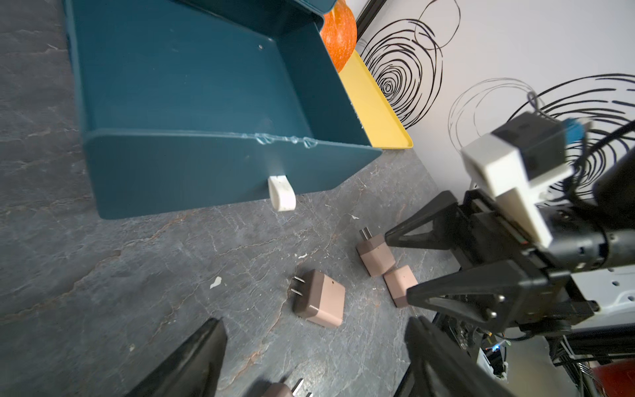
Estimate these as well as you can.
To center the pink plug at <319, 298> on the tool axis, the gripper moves 4 mm to the right and 90 mm down.
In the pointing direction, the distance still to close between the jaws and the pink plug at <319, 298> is 91 mm.
